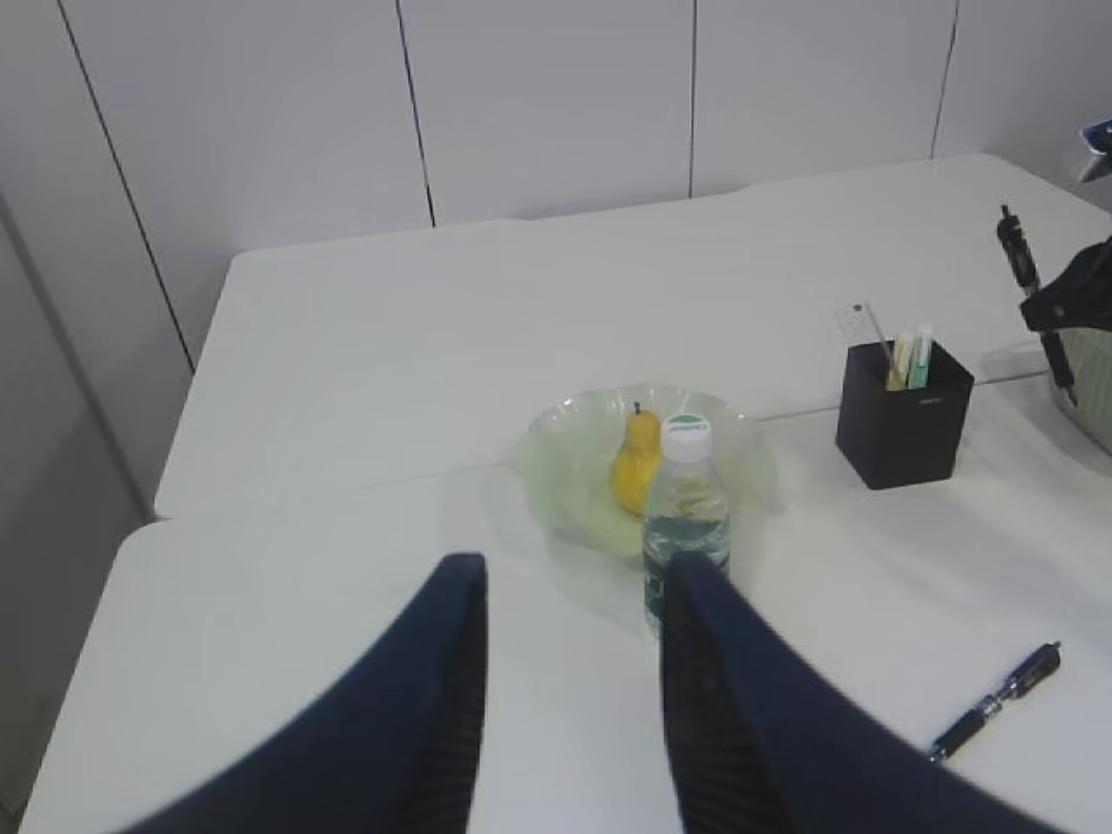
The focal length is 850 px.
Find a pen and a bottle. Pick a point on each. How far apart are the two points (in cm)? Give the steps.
Pen: at (1045, 661), depth ≈ 56.9 cm
Bottle: at (685, 508), depth ≈ 54.5 cm
Difference in the image plane ≈ 26.1 cm
Depth difference = 56.9 − 54.5 = 2.4 cm
Total distance = √(difference in the image plane² + depth difference²) = √(26.1² + 2.4²) = 26.2 cm
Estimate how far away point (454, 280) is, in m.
1.140
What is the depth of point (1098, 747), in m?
0.524
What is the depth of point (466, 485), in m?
0.782
